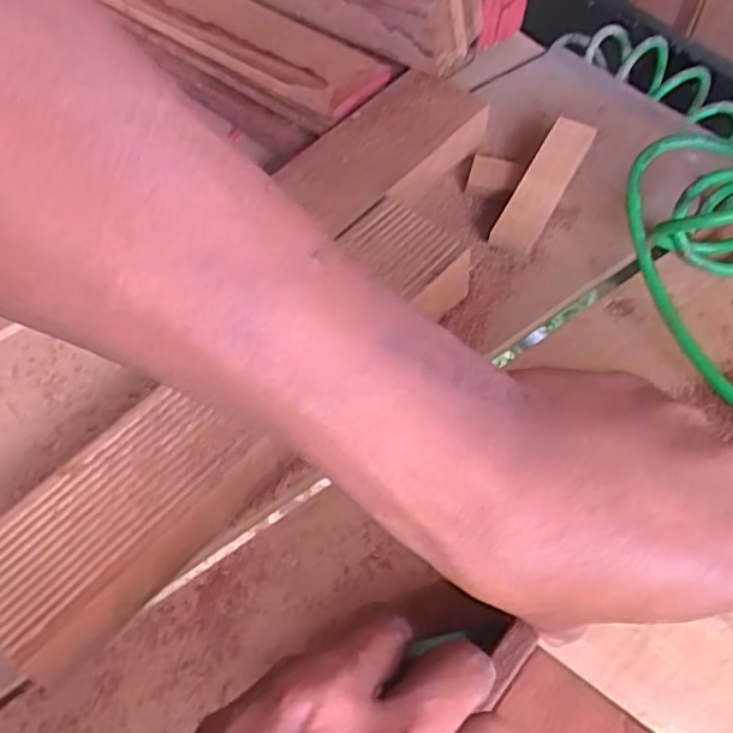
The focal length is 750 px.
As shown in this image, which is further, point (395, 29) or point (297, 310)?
point (395, 29)

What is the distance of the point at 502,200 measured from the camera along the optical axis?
0.500 meters

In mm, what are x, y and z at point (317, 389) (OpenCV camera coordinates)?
(-11, 5, 174)

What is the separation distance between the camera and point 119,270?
160 mm

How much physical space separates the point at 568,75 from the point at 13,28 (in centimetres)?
51.7

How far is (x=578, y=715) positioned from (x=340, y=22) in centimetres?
46.8

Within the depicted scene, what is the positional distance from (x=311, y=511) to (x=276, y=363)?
0.815ft

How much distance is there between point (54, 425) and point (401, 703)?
0.954ft

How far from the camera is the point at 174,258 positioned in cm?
16.2

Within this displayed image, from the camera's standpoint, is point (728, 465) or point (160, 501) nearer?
point (728, 465)

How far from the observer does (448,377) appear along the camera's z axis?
0.195 meters

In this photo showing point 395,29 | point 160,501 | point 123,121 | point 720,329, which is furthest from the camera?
point 395,29

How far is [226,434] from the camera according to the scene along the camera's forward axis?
0.381 meters

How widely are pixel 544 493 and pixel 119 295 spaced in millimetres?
116

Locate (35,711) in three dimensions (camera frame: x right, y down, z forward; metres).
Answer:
(-0.157, 0.164, 0.356)

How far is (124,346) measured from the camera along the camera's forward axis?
0.172m

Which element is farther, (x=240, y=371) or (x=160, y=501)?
(x=160, y=501)

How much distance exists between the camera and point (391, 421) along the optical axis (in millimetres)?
181

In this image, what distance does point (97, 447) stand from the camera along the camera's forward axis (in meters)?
0.380

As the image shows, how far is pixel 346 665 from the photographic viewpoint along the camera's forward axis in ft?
0.752

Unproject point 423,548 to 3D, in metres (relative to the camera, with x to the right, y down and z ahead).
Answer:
(0.015, 0.048, 0.200)

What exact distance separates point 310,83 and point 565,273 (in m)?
0.221

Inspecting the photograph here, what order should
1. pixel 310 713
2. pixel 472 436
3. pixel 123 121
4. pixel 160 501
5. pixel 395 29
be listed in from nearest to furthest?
pixel 123 121 → pixel 472 436 → pixel 310 713 → pixel 160 501 → pixel 395 29
